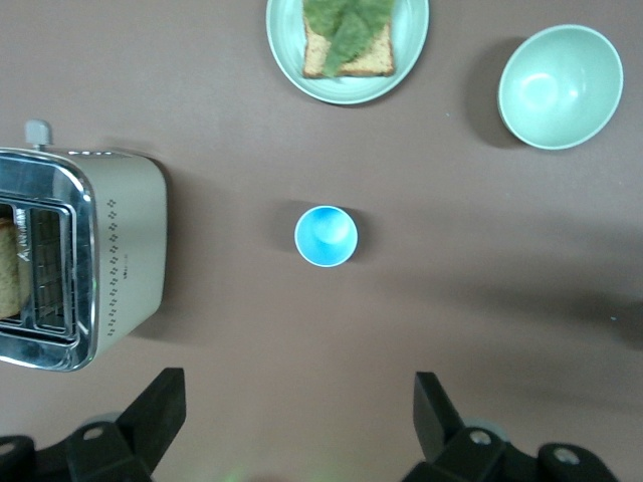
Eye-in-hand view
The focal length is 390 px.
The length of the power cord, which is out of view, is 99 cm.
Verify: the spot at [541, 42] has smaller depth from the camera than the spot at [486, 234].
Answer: yes
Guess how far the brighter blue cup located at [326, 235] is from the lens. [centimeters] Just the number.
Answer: 55.9
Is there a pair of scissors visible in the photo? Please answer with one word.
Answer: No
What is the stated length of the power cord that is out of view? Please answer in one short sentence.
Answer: The power cord is 99 cm long.
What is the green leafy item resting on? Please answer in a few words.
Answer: A slice of bread
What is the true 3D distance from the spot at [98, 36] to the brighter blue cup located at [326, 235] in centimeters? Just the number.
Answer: 41.5
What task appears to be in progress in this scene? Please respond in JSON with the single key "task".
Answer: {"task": "preparing food with toasted bread"}
